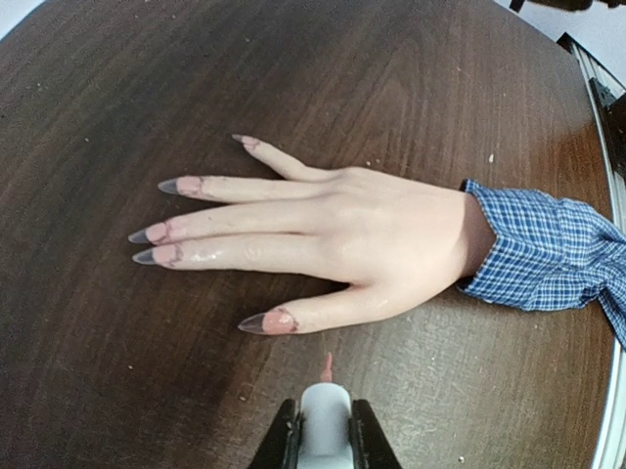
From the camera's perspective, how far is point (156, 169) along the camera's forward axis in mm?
183

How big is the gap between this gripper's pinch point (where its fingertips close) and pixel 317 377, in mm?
73

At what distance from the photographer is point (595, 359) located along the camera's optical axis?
201mm

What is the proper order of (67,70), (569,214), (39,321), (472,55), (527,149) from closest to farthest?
(39,321), (569,214), (67,70), (527,149), (472,55)

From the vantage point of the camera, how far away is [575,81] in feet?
1.13

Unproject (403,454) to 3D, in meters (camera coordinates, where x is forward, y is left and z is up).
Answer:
(0.157, -0.047, -0.119)

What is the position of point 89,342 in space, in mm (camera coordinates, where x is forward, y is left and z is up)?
(144, 127, -54)

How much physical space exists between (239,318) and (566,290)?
0.21 m

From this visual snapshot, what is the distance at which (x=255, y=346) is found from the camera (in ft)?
0.54

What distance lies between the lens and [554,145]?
0.27 meters

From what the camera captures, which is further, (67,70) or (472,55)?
(472,55)

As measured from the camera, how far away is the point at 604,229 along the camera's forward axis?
173 millimetres

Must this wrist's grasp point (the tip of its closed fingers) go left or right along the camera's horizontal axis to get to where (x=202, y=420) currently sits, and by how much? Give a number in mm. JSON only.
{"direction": "left", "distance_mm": 62}

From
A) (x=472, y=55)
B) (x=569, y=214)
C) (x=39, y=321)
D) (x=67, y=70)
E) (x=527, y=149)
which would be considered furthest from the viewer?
(x=472, y=55)

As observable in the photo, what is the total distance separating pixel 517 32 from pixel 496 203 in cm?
38.5

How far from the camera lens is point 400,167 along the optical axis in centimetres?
21.7

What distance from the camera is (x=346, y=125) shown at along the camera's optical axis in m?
0.22

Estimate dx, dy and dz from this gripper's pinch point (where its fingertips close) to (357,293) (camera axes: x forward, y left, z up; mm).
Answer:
(68, -17, 28)

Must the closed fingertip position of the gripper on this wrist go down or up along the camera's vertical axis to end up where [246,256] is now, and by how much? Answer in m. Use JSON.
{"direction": "up", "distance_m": 0.047}

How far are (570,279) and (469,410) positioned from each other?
11.7 centimetres

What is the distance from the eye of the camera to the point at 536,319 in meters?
0.20

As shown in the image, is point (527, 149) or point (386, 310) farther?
point (527, 149)

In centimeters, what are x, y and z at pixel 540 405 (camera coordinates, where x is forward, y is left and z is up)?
(18.0, -15.6, -11.5)

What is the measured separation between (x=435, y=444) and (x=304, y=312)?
0.12 metres

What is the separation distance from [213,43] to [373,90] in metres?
0.14

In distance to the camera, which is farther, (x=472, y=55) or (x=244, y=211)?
(x=472, y=55)

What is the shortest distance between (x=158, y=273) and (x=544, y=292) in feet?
0.79
